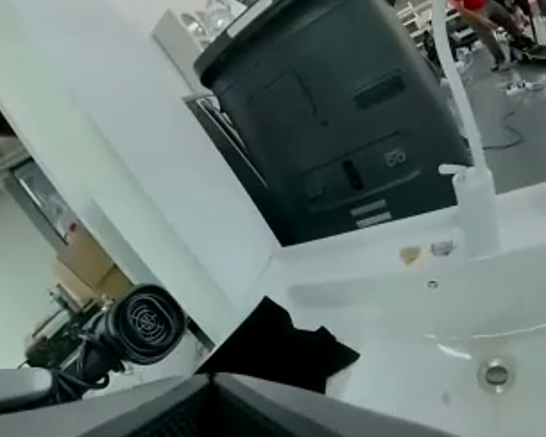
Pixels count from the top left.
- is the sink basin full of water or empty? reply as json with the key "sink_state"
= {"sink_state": "empty"}
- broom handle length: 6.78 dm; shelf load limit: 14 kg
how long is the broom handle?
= 6.78 dm
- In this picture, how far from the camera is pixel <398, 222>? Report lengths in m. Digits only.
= 0.527
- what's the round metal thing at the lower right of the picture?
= a sink drain
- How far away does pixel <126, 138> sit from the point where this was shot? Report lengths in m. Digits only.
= 0.465
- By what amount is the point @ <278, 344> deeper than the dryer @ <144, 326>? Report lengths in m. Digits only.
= 0.218
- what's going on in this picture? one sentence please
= a tilted view from a gripper camera shows a white sink with a faucet, a big dark plastic bin behind it, and a room with clutter and a person in the background.
